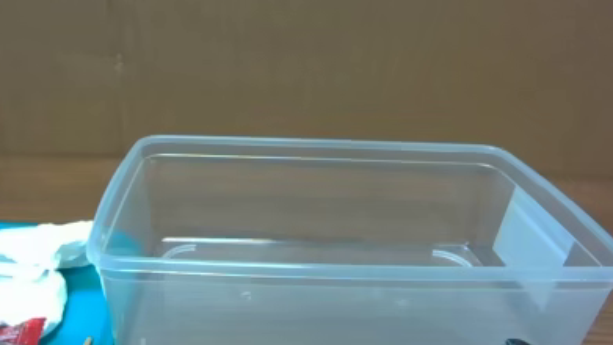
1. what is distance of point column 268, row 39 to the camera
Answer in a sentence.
The camera is separated from point column 268, row 39 by 575mm.
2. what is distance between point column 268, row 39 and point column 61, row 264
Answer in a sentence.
The real-world distance between point column 268, row 39 and point column 61, row 264 is approximately 332mm.
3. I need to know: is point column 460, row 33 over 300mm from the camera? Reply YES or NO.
YES
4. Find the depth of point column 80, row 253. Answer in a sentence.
In this image, the depth of point column 80, row 253 is roughly 381mm.
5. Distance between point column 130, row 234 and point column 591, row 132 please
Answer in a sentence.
Measured in 3D, the distance from point column 130, row 234 to point column 591, row 132 is 565mm.
